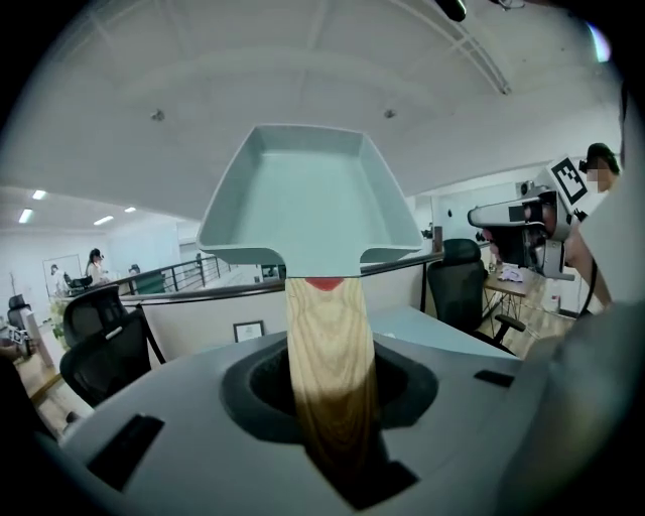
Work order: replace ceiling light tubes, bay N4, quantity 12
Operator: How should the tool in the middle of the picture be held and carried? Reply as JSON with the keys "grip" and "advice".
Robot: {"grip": "wooden handle", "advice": "Hold it firmly and keep the scoop level so that anything in it does not spill."}
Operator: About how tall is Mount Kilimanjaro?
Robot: Mount Kilimanjaro is about 5,895 metres tall above sea level.
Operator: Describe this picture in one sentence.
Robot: A wide-angle view of a bright office shows a pale scoop like a dustpan with a wooden handle in the foreground, with black office chairs, a railing and a person in a dark cap behind it.
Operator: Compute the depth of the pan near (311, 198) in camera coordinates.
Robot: approximately 0.16 m
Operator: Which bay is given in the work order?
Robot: Bay N4
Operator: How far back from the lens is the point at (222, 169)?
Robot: approximately 3.19 m
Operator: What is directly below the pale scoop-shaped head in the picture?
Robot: The wooden handle is directly below the pale scoop-shaped head.
